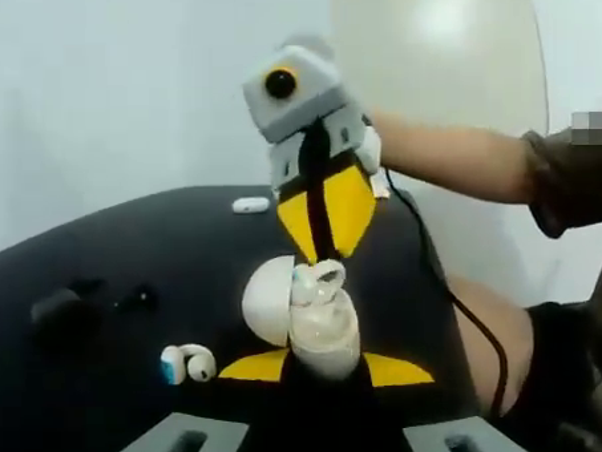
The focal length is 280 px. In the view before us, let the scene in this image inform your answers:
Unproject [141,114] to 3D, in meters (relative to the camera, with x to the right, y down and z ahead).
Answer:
(-0.443, -0.298, 0.638)

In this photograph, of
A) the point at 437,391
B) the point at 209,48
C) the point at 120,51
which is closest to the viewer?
the point at 437,391

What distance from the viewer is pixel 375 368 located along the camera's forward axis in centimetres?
9.2

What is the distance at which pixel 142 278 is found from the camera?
0.22 m

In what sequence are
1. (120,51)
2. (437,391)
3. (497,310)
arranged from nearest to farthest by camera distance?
(437,391) < (497,310) < (120,51)

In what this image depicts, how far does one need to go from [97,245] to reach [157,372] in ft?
0.93

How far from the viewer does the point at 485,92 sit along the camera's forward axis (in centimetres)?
54.2

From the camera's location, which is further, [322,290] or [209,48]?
[209,48]

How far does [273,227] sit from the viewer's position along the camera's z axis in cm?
35.6

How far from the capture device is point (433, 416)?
59 mm

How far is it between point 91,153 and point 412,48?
2.691ft

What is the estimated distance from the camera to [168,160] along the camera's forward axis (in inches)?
30.41

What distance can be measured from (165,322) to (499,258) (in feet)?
2.66

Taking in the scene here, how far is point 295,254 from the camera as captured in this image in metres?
0.27

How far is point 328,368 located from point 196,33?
0.93 m

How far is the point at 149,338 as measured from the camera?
142 millimetres

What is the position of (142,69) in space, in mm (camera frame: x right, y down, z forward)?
(-443, -418, 593)

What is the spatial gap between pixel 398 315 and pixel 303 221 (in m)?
0.08

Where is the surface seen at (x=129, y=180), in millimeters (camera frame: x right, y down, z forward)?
(-464, -120, 649)

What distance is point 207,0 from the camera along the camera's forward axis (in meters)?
0.63

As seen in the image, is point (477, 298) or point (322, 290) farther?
point (477, 298)

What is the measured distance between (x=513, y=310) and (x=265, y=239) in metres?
0.31

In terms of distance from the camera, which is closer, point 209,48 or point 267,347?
point 267,347
